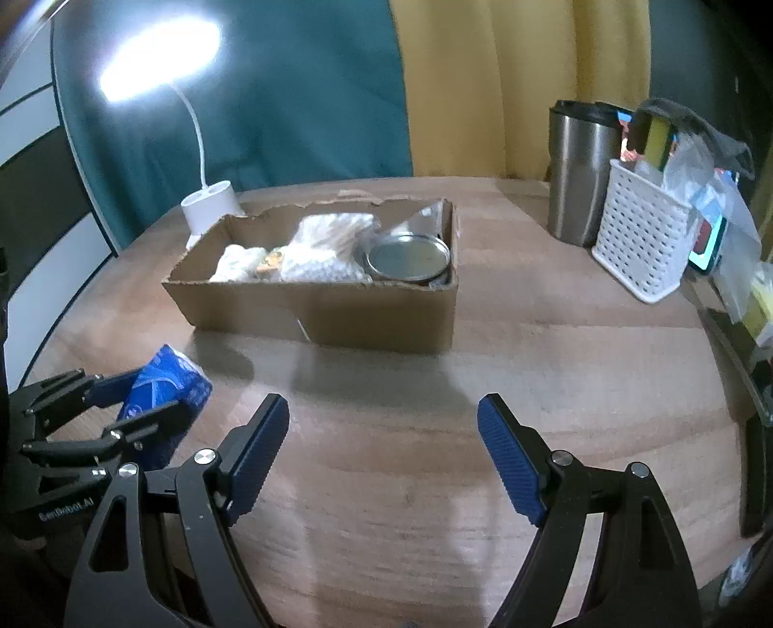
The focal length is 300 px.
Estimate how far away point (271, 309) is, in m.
0.208
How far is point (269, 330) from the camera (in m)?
0.233
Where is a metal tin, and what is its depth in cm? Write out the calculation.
Position in the image: (414, 258)
Opposite edges: (365, 258), (450, 258)
Size in the image = 450 - 365 = 85 px
True size ≈ 5.5 cm
Distance from the camera = focal length * true size / size in the image = 300 * 5.5 / 85 = 19.4 cm
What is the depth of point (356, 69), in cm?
34.1
